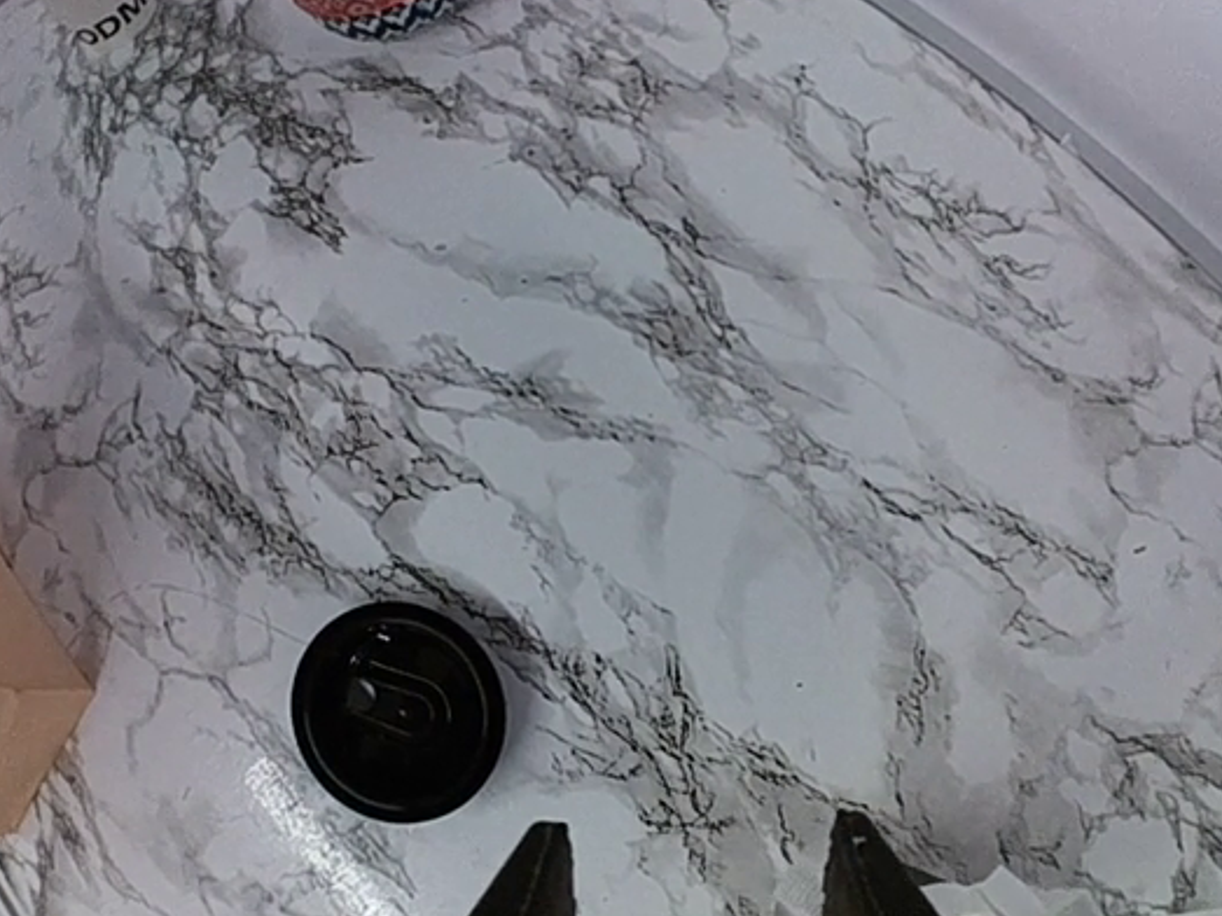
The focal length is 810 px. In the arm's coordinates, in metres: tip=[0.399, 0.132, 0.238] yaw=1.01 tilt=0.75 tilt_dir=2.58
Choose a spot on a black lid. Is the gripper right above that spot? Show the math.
Black lid: pixel (398, 702)
Going straight down, the gripper lands at: (690, 744)
Error right in the image ≈ -0.121 m
Error up in the image ≈ 0.014 m
Image right, in the arm's axes = (cos(yaw), sin(yaw)) = (cos(1.01), sin(1.01)) = (0.532, 0.847)
Image up, in the arm's axes = (-sin(yaw), cos(yaw)) = (-0.847, 0.532)
Move = error right × image right + error up × image up = -0.121 × (0.532, 0.847) + 0.014 × (-0.847, 0.532) = (-0.076, -0.095) m
New position = tip + move = (0.399, 0.132) + (-0.076, -0.095) = (0.323, 0.037) m
Length of the move = √((-0.076)² + (-0.095)²) = 0.122 m
Lined up (within 0.02 m)? 0.122 ≥ 0.02, so no
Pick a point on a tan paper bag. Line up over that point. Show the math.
Tan paper bag: pixel (24, 695)
Going straight down, the gripper lands at: (690, 744)
Error right in the image ≈ -0.299 m
Error up in the image ≈ -0.002 m
Image right, in the arm's axes = (cos(yaw), sin(yaw)) = (cos(1.01), sin(1.01)) = (0.532, 0.847)
Image up, in the arm's axes = (-sin(yaw), cos(yaw)) = (-0.847, 0.532)
Move = error right × image right + error up × image up = -0.299 × (0.532, 0.847) + (-0.002) × (-0.847, 0.532) = (-0.157, -0.254) m
New position = tip + move = (0.399, 0.132) + (-0.157, -0.254) = (0.242, -0.122) m
Length of the move = √((-0.157)² + (-0.254)²) = 0.299 m
Lined up before the move (within 0.02 m)? 0.299 ≥ 0.02, so no
